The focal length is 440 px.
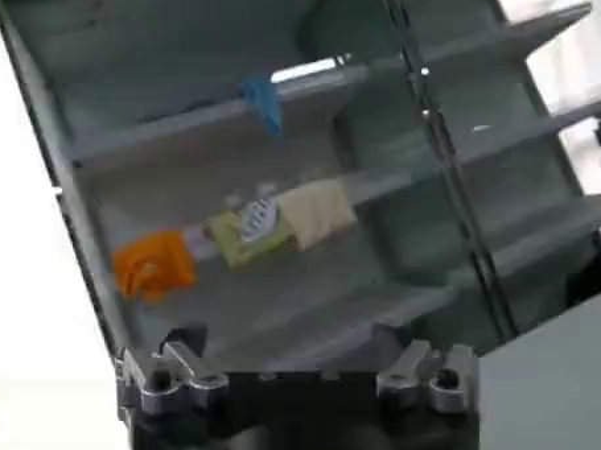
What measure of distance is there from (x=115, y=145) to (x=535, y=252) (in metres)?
1.29

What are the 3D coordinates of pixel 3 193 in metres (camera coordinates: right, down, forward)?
(-1.048, -0.112, 1.444)

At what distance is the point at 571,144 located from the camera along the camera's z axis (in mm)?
1973

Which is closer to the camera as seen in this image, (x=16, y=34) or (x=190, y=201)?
(x=16, y=34)

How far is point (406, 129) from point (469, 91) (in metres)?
0.76

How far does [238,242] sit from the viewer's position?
3.616 feet

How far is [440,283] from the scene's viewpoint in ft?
4.54

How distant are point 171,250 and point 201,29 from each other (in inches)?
32.19

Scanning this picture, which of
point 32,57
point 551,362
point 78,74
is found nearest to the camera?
point 551,362

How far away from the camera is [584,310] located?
2.404ft

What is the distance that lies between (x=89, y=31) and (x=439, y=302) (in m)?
1.27

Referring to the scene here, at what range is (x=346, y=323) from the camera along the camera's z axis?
4.209 feet

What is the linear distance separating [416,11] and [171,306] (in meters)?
1.35

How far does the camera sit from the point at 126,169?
1302 millimetres

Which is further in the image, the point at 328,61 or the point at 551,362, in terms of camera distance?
the point at 328,61

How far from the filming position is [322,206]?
1195 millimetres

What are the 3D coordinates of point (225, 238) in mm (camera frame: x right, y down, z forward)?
(-194, 34, 1097)

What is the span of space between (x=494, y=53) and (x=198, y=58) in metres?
1.13

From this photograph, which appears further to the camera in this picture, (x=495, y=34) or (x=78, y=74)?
(x=495, y=34)

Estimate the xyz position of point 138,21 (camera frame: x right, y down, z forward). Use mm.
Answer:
(-489, -610, 1265)

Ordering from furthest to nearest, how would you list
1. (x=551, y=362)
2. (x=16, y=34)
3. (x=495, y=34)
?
(x=495, y=34) → (x=16, y=34) → (x=551, y=362)

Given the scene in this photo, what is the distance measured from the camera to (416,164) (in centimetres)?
129.3

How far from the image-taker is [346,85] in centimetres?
132.4
